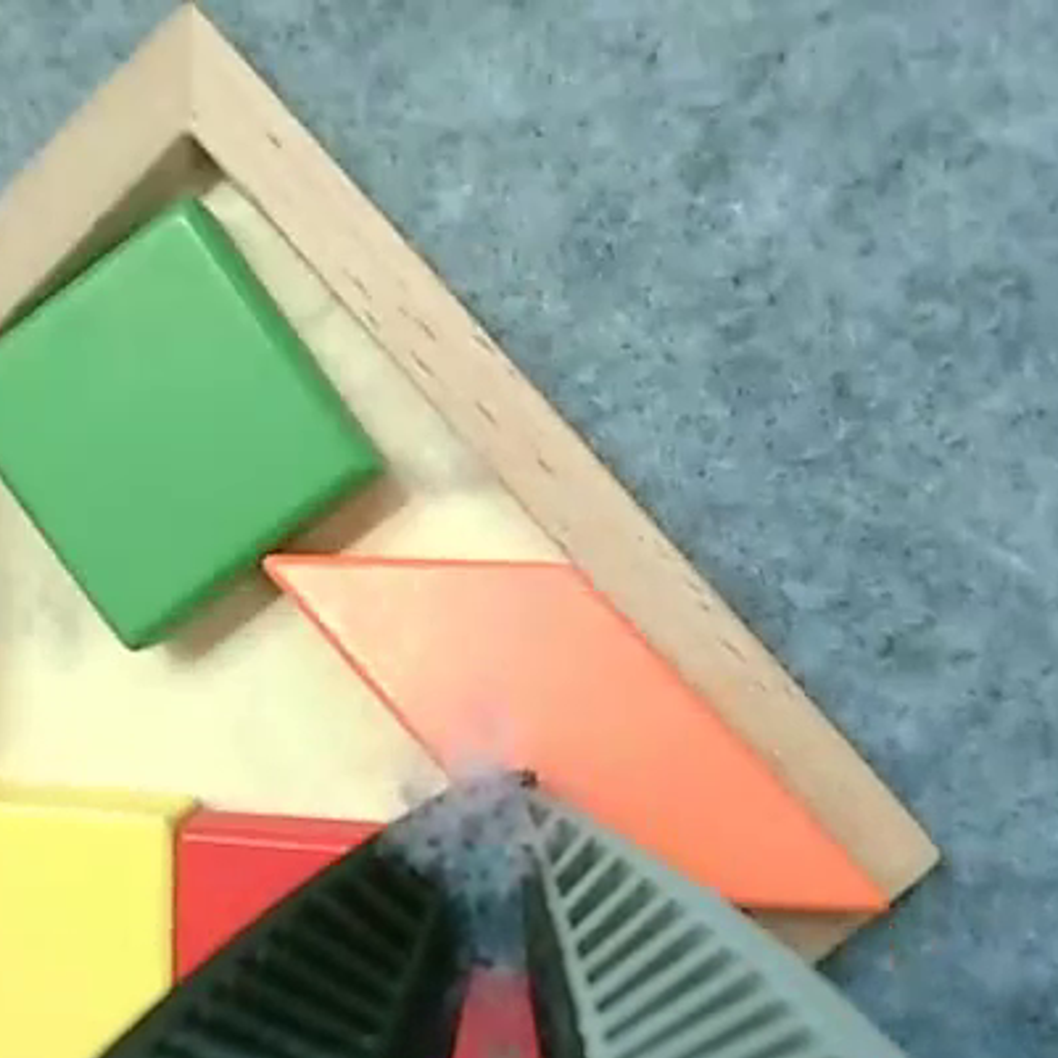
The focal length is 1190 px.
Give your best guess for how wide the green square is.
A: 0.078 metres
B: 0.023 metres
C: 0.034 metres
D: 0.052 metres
C: 0.034 metres
